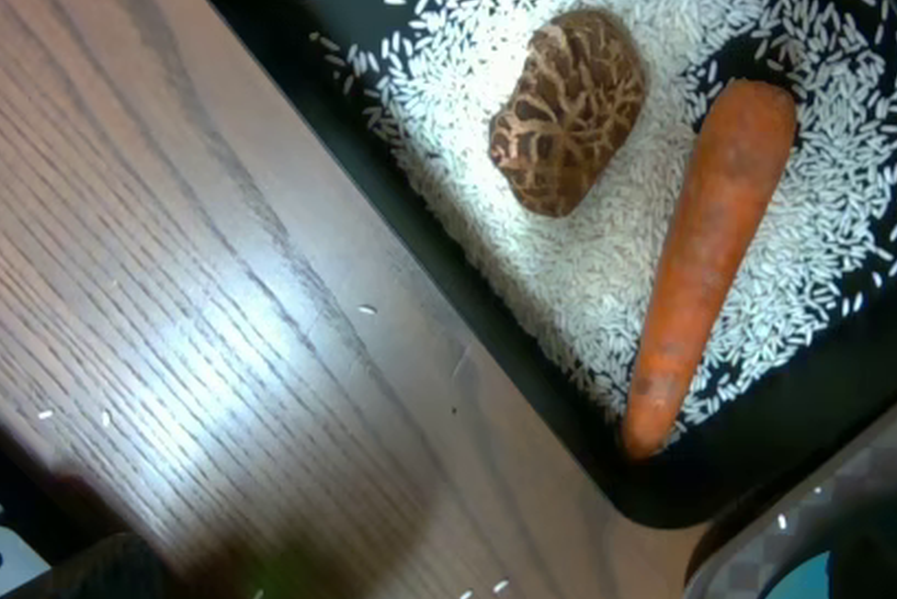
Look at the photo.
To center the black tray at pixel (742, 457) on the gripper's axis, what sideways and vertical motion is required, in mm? Move 87 mm right and 82 mm down.
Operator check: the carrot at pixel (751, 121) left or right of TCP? Looks like right.
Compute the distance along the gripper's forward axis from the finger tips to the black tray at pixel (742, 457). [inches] Close to 5.2 in.
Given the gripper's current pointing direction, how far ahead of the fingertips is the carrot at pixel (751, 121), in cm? About 14.9 cm.
